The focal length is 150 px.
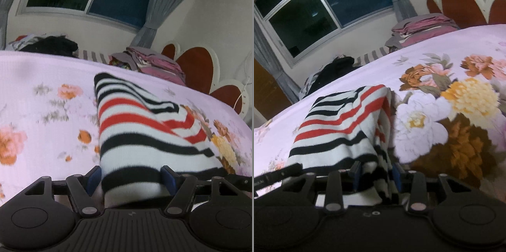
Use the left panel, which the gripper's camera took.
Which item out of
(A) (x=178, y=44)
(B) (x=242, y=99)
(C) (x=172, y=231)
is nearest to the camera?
(C) (x=172, y=231)

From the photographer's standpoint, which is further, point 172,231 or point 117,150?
point 117,150

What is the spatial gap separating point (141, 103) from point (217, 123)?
405 millimetres

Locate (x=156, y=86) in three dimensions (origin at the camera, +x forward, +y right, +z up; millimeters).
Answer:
(490, 105, 139)

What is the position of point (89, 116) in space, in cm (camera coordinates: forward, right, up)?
(25.1, -6.4, 1.7)

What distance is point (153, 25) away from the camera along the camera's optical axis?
1.508 m

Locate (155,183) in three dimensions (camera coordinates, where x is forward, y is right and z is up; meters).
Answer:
(0.126, 0.027, -0.053)

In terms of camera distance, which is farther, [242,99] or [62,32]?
[62,32]

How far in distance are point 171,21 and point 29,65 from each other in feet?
6.473

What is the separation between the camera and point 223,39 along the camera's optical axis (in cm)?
99.7

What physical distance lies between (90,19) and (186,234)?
1918 millimetres

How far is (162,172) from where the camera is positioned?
132 mm

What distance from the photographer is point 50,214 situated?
51 mm

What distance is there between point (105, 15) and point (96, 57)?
0.627 meters

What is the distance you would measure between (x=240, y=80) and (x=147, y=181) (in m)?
1.274

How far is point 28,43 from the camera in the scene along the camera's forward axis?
82.8 centimetres

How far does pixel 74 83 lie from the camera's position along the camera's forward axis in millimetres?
316

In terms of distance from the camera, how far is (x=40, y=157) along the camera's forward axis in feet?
0.517

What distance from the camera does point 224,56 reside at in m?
1.012

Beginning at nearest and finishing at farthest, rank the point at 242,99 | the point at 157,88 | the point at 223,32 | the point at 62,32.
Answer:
the point at 157,88 < the point at 242,99 < the point at 223,32 < the point at 62,32

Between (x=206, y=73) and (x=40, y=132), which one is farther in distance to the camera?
(x=206, y=73)

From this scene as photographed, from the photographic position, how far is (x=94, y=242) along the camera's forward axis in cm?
3.9

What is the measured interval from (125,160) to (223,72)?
4.457ft
